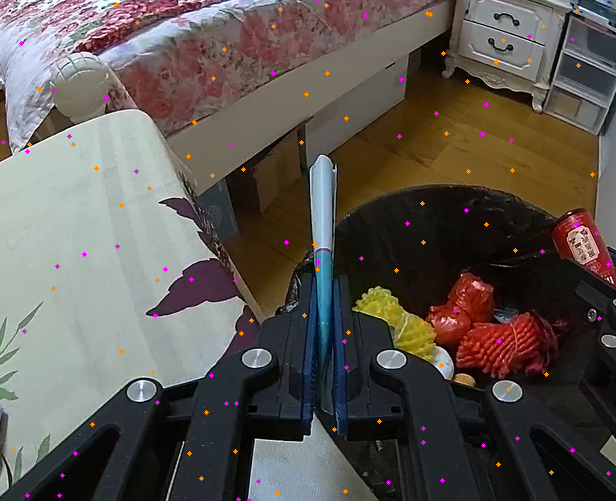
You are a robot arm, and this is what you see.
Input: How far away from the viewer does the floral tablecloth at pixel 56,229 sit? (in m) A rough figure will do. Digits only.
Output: 0.20
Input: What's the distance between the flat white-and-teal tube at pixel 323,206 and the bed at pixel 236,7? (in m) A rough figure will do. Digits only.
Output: 0.65
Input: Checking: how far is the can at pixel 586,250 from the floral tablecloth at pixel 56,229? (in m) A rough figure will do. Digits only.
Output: 0.29
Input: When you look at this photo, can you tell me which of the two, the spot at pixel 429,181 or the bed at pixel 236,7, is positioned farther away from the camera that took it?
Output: spot at pixel 429,181
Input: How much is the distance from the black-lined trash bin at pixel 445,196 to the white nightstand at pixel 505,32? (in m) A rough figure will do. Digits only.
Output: 1.48
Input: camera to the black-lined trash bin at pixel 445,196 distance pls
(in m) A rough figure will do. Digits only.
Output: 0.31
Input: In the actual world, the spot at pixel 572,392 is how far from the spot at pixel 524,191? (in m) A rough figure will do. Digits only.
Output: 1.07
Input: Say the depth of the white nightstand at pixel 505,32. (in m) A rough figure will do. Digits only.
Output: 1.24
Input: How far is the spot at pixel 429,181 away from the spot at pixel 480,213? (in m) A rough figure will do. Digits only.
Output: 0.87
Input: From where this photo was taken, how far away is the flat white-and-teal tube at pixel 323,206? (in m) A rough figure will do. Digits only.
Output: 0.13
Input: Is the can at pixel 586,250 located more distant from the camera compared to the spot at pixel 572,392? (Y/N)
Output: N
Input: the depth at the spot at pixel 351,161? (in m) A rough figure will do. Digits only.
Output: 1.20
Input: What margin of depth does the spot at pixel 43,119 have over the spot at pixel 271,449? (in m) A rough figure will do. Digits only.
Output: 0.30
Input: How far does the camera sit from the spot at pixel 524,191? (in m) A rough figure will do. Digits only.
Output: 1.09
